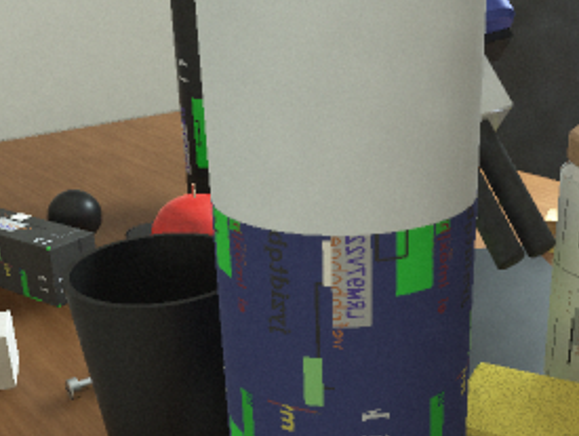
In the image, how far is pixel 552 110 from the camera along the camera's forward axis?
91.6 centimetres

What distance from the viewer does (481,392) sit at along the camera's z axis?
353 mm

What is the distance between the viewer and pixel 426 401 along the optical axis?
0.251 m

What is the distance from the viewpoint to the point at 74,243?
551mm

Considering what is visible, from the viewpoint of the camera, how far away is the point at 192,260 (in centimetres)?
38.1

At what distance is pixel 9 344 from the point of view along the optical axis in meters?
0.452

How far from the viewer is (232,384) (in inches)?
10.65

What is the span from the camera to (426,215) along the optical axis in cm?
22.9

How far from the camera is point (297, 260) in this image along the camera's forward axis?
231 millimetres

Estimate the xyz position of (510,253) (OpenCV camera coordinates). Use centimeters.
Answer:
(10.7, 1.7, 38.1)

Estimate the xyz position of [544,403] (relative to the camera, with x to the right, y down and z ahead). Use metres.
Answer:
(0.112, 0.081, 0.343)
